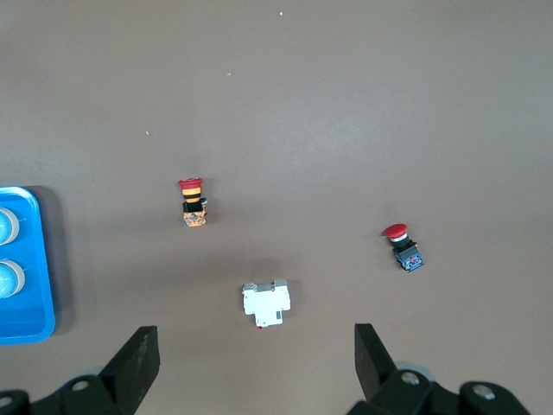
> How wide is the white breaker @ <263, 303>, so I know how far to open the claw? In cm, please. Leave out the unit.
7.8
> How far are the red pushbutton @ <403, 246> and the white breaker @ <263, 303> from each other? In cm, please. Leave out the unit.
25.4
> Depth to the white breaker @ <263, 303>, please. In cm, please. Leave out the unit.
56.2
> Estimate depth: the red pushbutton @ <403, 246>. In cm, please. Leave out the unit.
56.7
